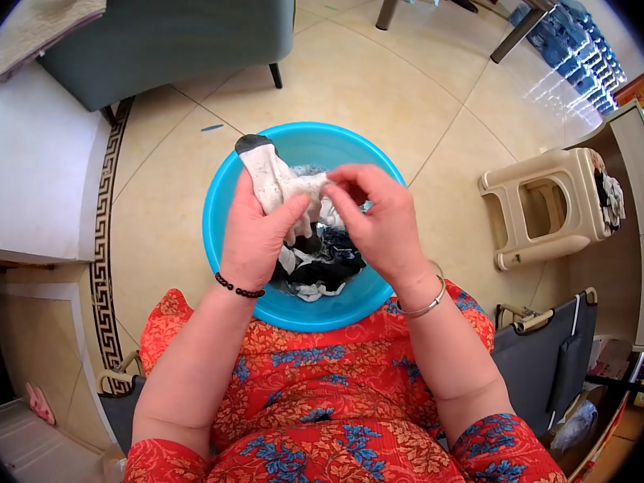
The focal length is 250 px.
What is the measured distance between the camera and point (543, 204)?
82.3 cm

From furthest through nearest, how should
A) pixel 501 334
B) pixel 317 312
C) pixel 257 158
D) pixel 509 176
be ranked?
pixel 509 176 → pixel 501 334 → pixel 317 312 → pixel 257 158

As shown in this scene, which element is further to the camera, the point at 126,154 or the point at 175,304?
the point at 126,154

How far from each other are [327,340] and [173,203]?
659 millimetres

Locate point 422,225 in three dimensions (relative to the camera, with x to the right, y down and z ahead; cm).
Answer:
(33.3, -5.2, 77.4)

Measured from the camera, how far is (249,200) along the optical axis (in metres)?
0.239

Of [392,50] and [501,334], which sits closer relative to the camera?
[501,334]

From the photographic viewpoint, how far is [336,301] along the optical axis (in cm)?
45.6

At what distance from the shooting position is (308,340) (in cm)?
39.4

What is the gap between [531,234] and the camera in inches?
29.77

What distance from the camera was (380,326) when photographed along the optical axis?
1.251ft

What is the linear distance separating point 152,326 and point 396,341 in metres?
0.367

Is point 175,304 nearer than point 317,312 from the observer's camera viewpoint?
Yes

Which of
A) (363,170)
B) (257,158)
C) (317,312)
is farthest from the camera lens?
(317,312)

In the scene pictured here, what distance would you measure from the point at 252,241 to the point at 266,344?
21.5 cm

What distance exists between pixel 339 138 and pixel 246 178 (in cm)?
23.5

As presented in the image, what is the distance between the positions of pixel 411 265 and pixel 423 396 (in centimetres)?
25.1

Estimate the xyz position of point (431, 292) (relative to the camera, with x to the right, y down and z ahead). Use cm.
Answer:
(10.9, 5.0, 22.7)

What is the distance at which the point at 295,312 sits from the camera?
42.8cm

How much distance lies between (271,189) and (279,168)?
0.083 feet

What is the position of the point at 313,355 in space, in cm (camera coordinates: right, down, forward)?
(-1.3, 20.2, 41.0)

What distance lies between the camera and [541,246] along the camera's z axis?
63.4 centimetres

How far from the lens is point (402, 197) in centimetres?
20.7
